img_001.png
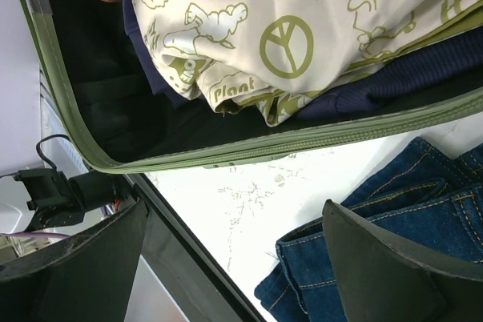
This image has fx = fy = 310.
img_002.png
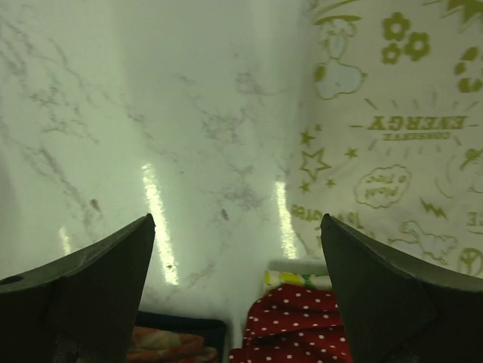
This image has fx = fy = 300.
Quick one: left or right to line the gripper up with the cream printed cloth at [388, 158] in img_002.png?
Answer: right
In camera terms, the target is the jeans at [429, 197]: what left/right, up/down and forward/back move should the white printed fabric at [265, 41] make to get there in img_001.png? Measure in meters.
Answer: 0.104 right; 0.088 down; 0.024 forward
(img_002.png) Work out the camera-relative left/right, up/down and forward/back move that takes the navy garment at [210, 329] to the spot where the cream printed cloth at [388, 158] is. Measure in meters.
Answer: 0.150 right; 0.171 up; 0.070 back
